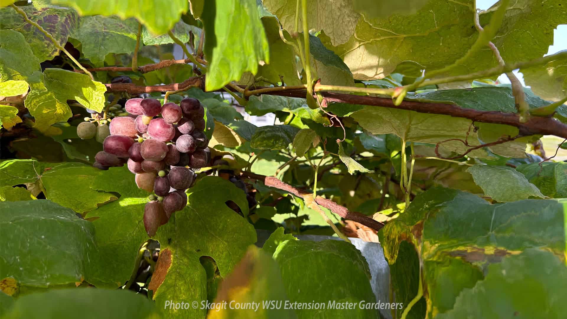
the grape cluster at x=159, y=151 how wide
[A] 3.3 inches [B] 1.8 inches
A
Depth to the brown vine branch at x=317, y=200, please.
[A] 13.4 inches [B] 6.9 inches
A
If you measured the purple grape at x=153, y=217 with a tape, what would you get along its longest side?
[A] 1.0 inches [B] 1.9 inches [C] 3.5 inches
A
Judging by the image, how wide do you think the purple grape at x=153, y=217 is?
0.7 inches
